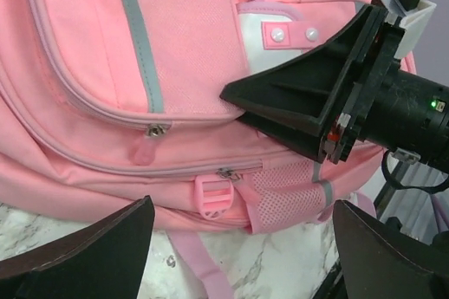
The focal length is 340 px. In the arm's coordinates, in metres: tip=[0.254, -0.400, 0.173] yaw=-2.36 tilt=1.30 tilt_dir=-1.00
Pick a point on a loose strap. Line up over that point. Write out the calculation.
Loose strap: at (221, 294)
Spot straight below the gripper: (127, 244)
Gap right in the picture ~ 0.089 m
Gap up in the picture ~ -0.037 m
Picture right, in the arm's axes = (cos(yaw), sin(yaw)) = (cos(-2.36), sin(-2.36)) = (-0.710, -0.704)
Picture up, in the arm's axes = (-sin(yaw), cos(yaw)) = (0.704, -0.710)
Move = gap right * picture right + gap up * picture up = 0.089 * (-0.710, -0.704) + (-0.037) * (0.704, -0.710) = (-0.089, -0.036) m
Target = tip + move = (0.254, -0.400) + (-0.089, -0.036) = (0.165, -0.436) m
Distance to move = sqrt((-0.089)**2 + (-0.036)**2) = 0.096 m
Lined up before the move (within 0.02 m)? 0.096 >= 0.02, so no
